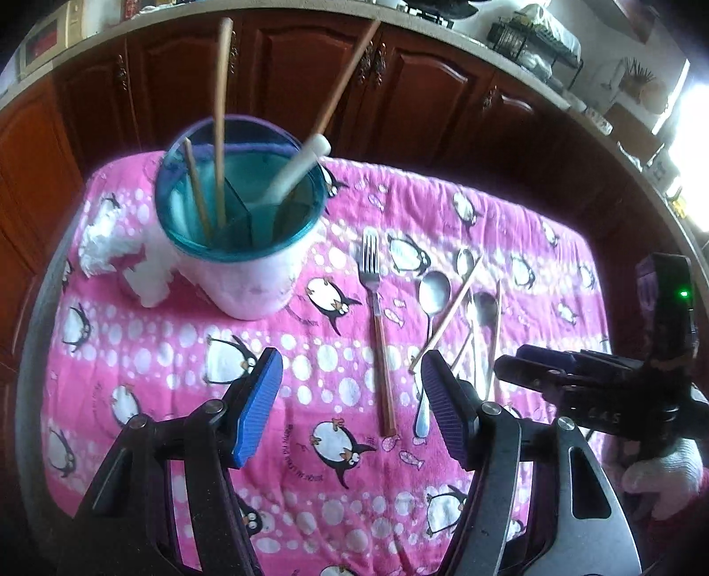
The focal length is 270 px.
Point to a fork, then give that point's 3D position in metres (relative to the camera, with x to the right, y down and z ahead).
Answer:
(377,310), at (0.027, 0.020, 0.271)

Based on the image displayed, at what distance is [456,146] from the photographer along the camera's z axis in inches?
34.64

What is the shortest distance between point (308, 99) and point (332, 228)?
2.204ft

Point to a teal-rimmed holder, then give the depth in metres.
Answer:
(241, 221), 0.187 metres

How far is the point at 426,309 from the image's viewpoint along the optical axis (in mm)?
288

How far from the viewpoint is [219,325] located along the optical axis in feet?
0.747

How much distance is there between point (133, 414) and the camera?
0.526ft

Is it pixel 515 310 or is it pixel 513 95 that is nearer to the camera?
pixel 515 310

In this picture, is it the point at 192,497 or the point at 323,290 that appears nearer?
the point at 192,497

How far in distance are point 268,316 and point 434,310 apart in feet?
0.570

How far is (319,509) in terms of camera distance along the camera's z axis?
16.4 cm

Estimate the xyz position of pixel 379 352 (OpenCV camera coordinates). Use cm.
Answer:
(2.7, 5.8, 24.9)

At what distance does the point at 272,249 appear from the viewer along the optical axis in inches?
5.96

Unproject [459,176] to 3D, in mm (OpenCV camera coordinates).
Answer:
(456, -473, 1007)

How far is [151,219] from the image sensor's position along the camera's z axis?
0.238 m

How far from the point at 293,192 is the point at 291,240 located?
2.26 inches

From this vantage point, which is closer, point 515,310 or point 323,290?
point 323,290

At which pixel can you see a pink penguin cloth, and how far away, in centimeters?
(309,367), 22.8 centimeters

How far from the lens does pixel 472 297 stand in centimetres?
30.9

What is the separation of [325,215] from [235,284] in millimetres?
162
